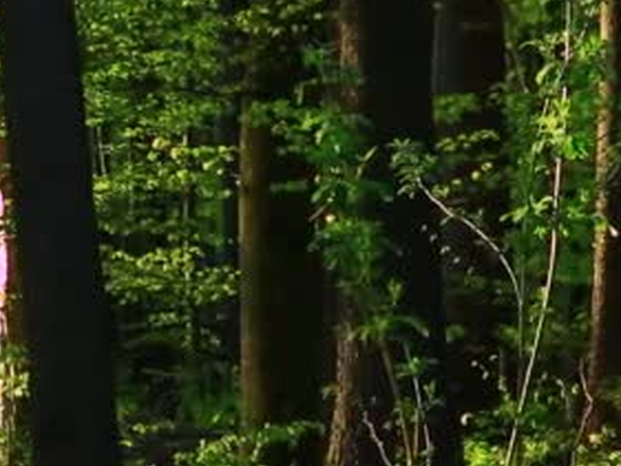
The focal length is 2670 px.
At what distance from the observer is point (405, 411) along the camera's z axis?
14.8 metres

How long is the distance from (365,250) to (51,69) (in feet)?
10.9

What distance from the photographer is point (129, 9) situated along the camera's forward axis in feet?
82.9

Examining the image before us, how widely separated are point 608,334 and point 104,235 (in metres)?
10.0

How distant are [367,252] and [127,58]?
1238cm

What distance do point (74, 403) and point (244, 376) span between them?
926cm

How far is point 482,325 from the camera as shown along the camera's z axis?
2862 centimetres

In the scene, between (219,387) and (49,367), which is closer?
(49,367)

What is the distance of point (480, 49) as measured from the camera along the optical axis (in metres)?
29.8

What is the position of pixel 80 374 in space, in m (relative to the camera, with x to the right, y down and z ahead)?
(-1.33, 0.82, 15.57)

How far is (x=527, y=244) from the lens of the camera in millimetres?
12272

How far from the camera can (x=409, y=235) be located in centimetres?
1583

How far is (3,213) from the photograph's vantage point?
2468 centimetres

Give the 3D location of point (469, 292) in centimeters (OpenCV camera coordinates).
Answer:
(168, 63, 2818)

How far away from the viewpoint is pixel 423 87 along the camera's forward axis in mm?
16324

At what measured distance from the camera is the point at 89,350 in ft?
51.2

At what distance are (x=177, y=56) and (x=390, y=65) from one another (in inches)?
437

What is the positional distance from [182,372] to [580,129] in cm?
3229

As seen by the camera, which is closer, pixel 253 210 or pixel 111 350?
pixel 111 350

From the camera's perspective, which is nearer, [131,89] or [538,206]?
[538,206]

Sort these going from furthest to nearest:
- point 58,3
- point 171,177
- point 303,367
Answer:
point 171,177
point 303,367
point 58,3

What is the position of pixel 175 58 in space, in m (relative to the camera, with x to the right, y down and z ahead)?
(-1.37, -1.77, 27.21)

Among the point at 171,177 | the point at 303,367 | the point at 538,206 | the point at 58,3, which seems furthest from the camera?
the point at 171,177
